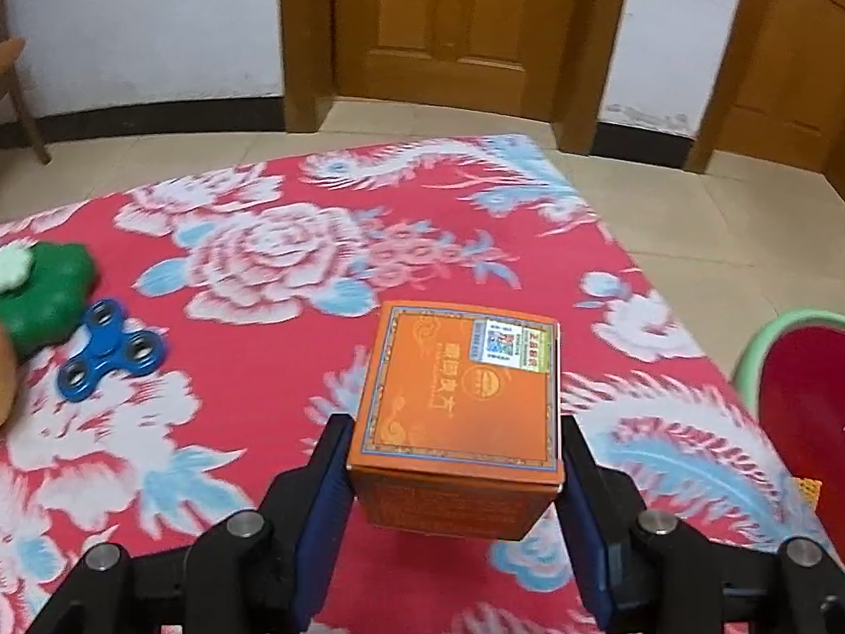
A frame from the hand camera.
**Question:** Is the small green toy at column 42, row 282 a place that the small orange cardboard box at column 456, row 427 reaches by moving closer to the camera or farther from the camera?
**Answer:** farther

**Question:** Is the small orange cardboard box at column 456, row 427 thinner than 3.8 in across? (yes/no)
**Answer:** yes

**Question:** Is the blue fidget spinner on the right-hand or left-hand side of the small orange cardboard box at column 456, row 427 in this picture?
**Answer:** left

